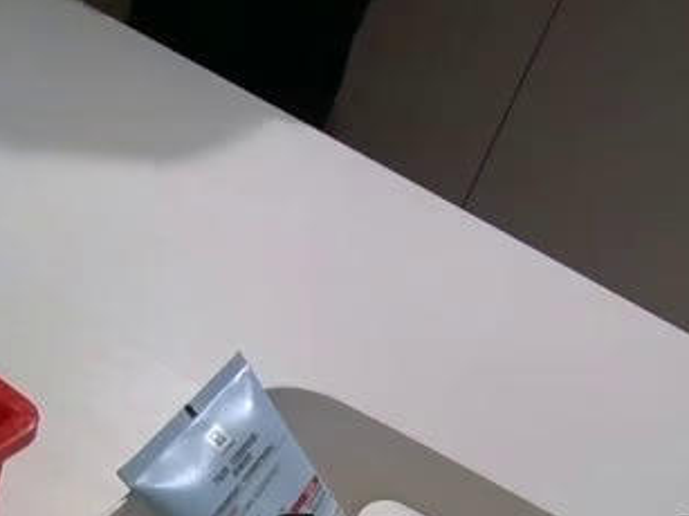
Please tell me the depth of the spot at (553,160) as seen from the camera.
202.8 centimetres
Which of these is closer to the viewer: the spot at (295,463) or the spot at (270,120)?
the spot at (295,463)
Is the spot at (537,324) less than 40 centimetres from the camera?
no
